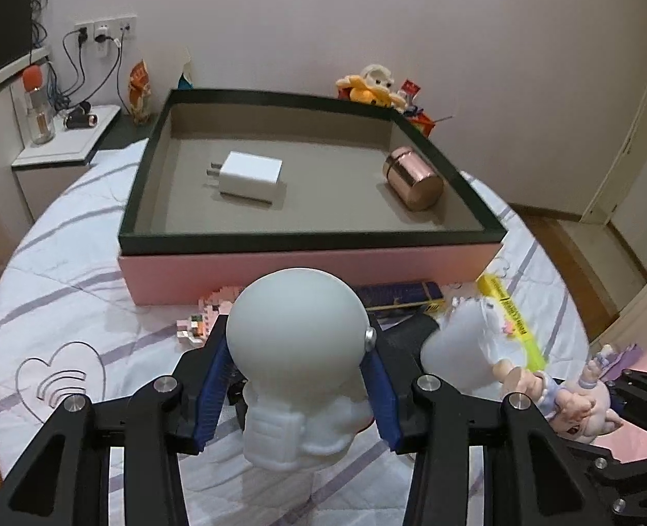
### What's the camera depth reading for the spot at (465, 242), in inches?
8.8 inches.

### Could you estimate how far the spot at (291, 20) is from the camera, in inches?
34.3 inches.

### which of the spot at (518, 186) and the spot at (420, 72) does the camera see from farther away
The spot at (518, 186).

